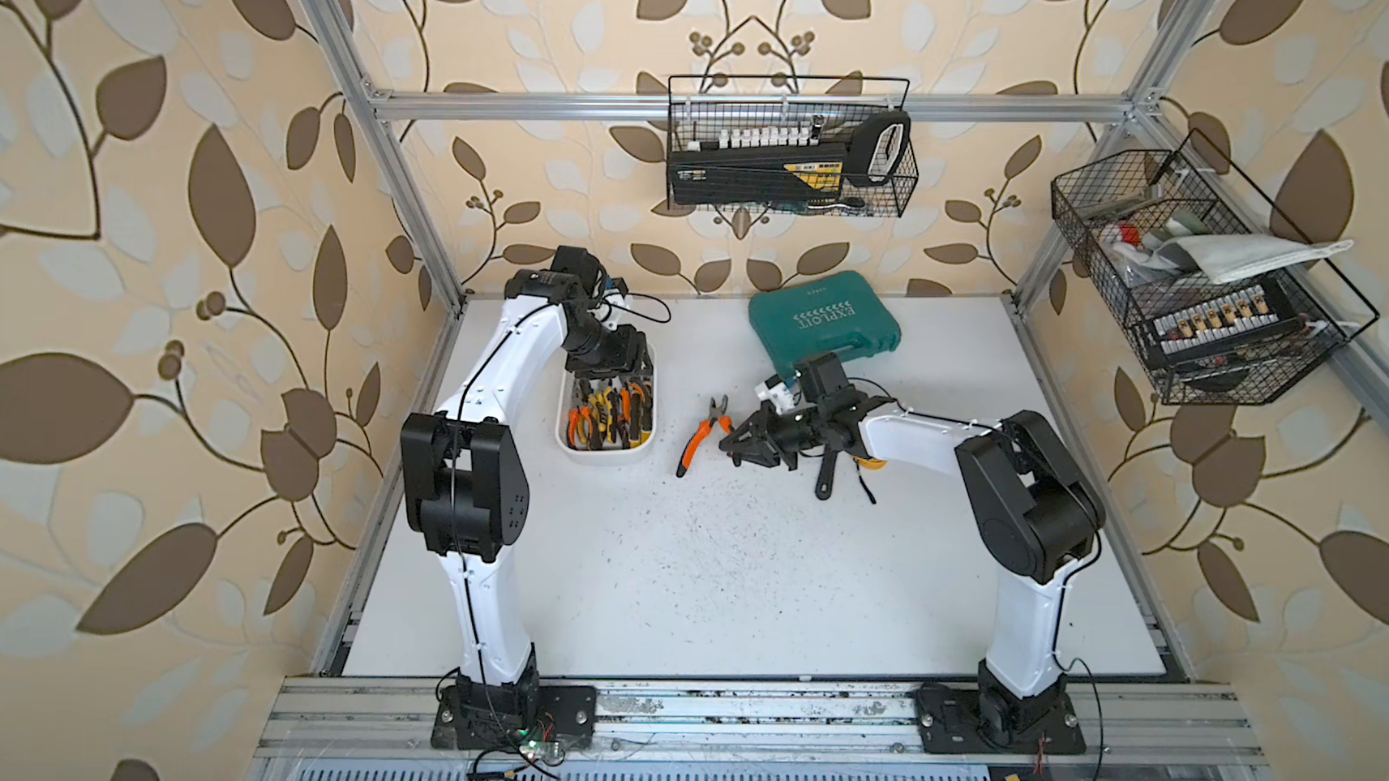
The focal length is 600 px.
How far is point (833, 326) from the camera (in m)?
1.119
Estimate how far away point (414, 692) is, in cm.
78.8
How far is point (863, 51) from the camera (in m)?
0.881
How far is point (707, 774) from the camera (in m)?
0.721
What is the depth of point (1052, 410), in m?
1.083
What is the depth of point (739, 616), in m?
0.838
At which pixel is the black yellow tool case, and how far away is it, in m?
(701, 176), 0.847 m
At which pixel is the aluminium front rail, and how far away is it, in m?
(306, 719), 0.766 m
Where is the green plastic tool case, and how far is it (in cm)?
(837, 316), 113.3 cm
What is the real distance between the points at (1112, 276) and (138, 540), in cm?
110.2
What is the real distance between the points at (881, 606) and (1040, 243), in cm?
76.9
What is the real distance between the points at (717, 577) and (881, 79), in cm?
79.1
